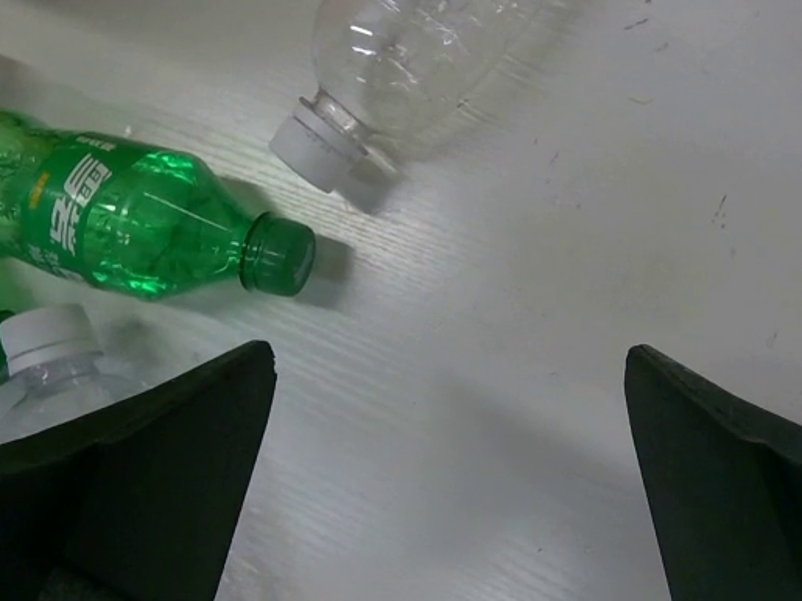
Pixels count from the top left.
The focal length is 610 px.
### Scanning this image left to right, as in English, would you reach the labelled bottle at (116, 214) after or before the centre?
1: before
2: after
1

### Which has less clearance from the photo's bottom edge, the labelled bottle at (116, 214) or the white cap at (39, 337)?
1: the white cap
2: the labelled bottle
1

